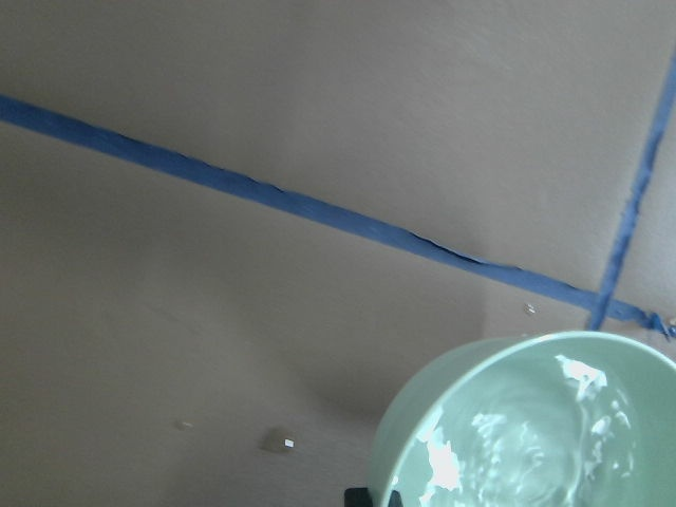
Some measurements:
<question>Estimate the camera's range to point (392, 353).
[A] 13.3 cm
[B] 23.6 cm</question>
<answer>[B] 23.6 cm</answer>
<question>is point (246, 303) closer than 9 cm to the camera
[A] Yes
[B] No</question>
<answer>[B] No</answer>
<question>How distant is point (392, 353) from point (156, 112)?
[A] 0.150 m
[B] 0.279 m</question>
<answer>[A] 0.150 m</answer>
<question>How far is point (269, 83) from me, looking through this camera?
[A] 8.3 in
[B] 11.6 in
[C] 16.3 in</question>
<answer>[A] 8.3 in</answer>
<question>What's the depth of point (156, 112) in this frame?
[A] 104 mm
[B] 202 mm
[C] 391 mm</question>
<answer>[B] 202 mm</answer>
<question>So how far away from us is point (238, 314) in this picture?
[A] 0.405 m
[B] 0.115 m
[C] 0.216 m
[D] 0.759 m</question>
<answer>[C] 0.216 m</answer>
